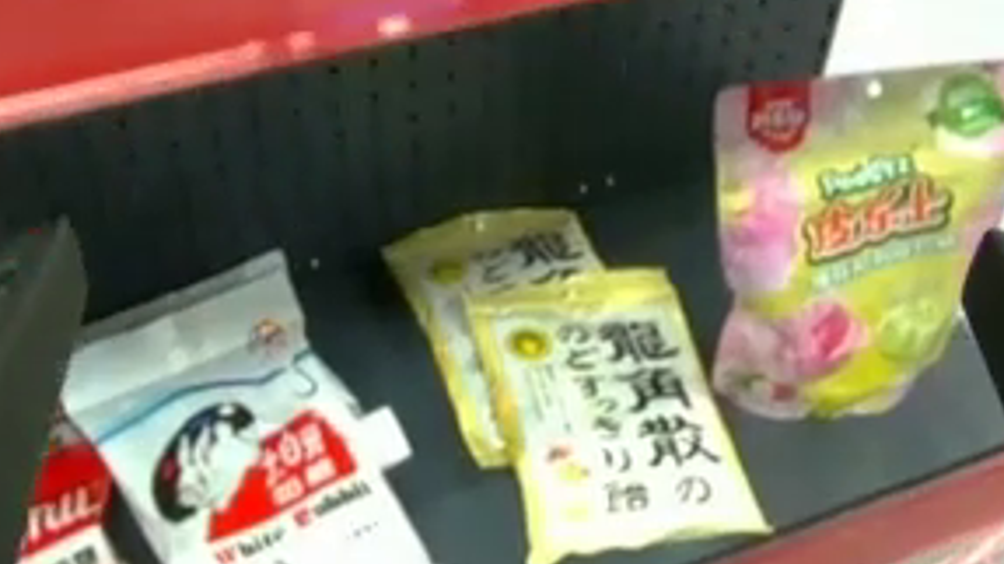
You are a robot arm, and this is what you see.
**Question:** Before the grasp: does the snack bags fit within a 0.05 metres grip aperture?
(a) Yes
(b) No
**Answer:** (b)

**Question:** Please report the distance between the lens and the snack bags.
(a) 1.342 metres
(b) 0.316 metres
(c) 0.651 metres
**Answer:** (c)

